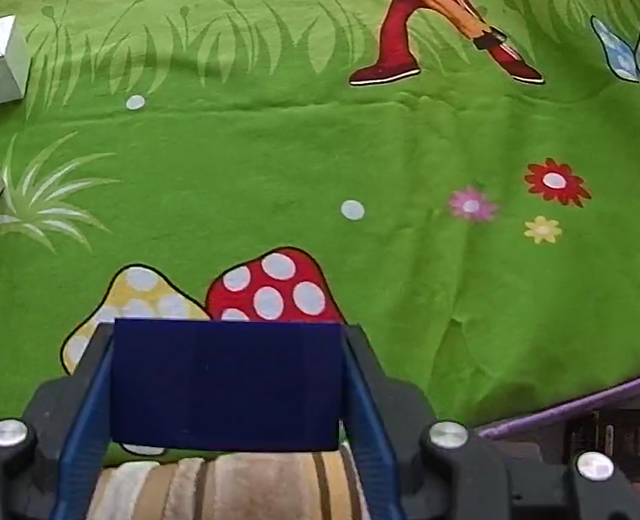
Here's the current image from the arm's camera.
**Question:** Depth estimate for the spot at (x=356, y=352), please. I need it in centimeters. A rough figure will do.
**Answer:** It's roughly 10 cm from the lens.

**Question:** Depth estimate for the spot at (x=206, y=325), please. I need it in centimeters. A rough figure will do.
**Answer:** It's roughly 10 cm from the lens.

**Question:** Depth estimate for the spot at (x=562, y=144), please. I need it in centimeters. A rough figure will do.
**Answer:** It's roughly 25 cm from the lens.

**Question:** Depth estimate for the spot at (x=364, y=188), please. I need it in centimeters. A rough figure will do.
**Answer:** It's roughly 23 cm from the lens.

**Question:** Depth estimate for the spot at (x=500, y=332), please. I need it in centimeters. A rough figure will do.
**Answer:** It's roughly 20 cm from the lens.

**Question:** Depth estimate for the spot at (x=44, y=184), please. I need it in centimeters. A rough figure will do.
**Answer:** It's roughly 22 cm from the lens.

